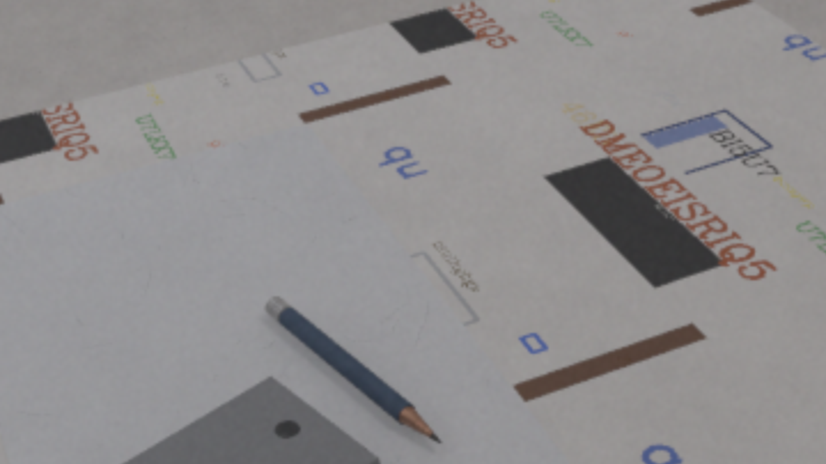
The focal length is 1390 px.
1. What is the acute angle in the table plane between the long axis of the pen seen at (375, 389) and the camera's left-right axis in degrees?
51 degrees
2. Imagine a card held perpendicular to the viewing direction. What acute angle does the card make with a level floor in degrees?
55 degrees
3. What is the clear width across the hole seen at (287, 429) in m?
0.010 m
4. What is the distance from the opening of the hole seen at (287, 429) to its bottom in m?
0.006 m
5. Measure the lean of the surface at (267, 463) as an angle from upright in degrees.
90 degrees
